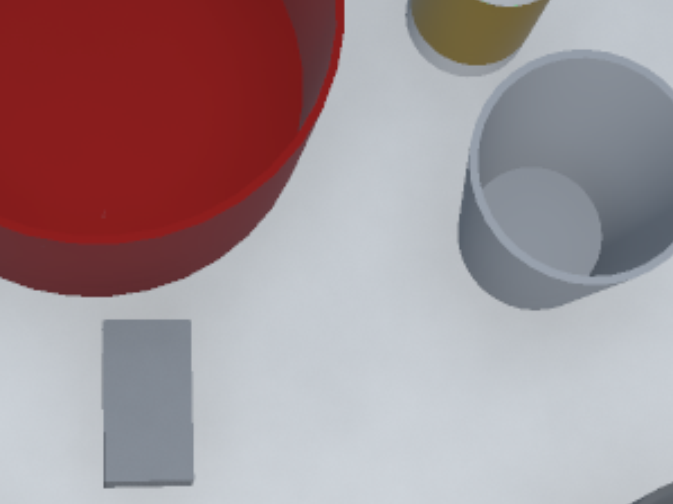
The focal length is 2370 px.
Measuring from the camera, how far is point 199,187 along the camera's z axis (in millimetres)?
892

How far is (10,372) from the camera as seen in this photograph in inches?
34.36

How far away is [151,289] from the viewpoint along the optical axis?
88.5cm

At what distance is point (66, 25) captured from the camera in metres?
0.901

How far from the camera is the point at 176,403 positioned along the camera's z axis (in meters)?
0.860

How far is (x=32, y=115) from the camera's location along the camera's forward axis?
892 mm

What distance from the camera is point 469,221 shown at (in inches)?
33.10

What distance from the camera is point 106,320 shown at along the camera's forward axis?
2.836 ft
